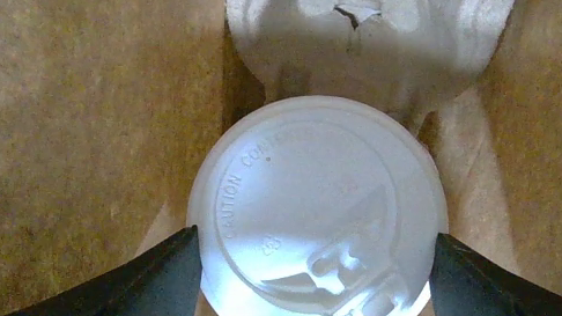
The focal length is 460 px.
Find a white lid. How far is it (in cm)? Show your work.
Position in the image: (317, 208)
Edges: (191, 195), (432, 259)
Span in pixels = √((432 - 191)² + (259 - 195)²) = 249 px
True span ≈ 7.4 cm
Depth = focal length · true span / span in pixels = 460 · 7.4 / 249 = 13.7 cm
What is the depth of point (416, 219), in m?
0.133
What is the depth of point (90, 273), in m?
0.126
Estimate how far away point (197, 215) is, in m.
0.137
